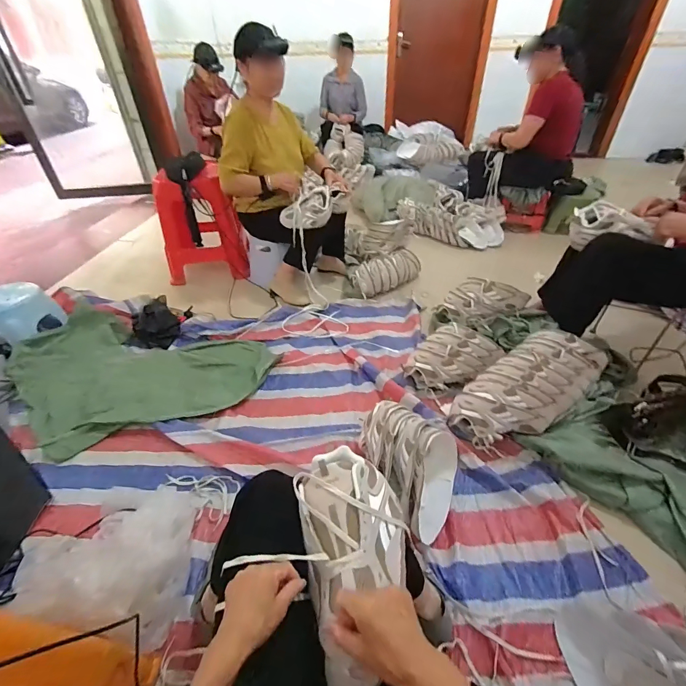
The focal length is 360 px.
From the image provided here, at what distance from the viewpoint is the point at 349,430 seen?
106.2 cm

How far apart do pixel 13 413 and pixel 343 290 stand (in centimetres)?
125.4

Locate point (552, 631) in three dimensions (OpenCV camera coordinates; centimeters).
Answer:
(40.2, 55.4, 68.2)

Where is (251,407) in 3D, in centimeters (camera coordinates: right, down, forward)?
(-29.1, 20.7, 113.2)

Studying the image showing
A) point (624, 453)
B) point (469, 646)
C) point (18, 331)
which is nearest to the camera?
point (469, 646)

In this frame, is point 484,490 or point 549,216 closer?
point 484,490

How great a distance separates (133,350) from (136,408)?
1.071 ft

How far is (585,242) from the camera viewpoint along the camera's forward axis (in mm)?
1141

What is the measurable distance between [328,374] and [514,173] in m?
1.651

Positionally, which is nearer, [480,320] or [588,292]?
[588,292]

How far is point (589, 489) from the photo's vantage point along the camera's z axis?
90.5 cm

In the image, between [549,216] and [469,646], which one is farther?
[549,216]

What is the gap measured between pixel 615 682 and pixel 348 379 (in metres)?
0.893

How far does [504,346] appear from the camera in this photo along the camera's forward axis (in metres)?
1.246

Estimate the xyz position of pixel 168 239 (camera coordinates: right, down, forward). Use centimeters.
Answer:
(-81.0, -48.1, 165.0)

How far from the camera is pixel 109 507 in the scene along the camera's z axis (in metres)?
0.886

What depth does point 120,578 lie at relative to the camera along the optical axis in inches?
24.67

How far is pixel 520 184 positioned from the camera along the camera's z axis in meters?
2.019

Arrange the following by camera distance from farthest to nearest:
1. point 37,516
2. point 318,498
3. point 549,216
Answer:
point 549,216
point 37,516
point 318,498

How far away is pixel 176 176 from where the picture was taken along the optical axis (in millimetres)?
1466

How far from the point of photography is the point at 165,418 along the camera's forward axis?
1.082 metres

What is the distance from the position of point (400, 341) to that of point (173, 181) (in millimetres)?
1132

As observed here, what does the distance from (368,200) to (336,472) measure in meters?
2.132
